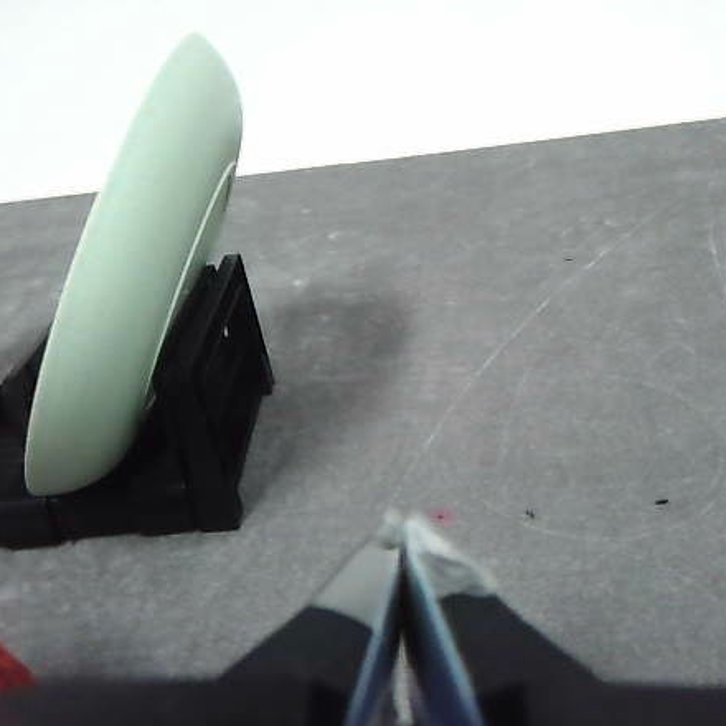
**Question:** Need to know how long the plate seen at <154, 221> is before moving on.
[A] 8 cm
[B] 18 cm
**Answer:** B

